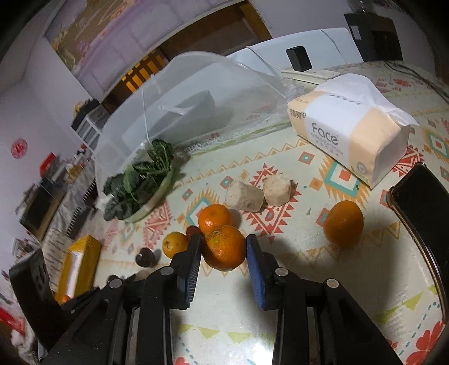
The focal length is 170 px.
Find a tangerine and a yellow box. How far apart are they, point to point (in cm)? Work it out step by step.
Tangerine: at (214, 216), depth ≈ 17.4 cm
Yellow box: at (86, 247), depth ≈ 29.4 cm
Offset across the image ≈ 32.3 cm
Depth offset = 29.4 − 17.4 = 12.0 cm
Total distance = √(offset across the image² + depth offset²) = √(32.3² + 12.0²) = 34.5 cm
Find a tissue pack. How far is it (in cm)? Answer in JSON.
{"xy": [317, 117], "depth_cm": 15.0}
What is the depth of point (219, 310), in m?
0.136
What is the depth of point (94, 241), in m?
0.321
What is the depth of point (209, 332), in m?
0.124
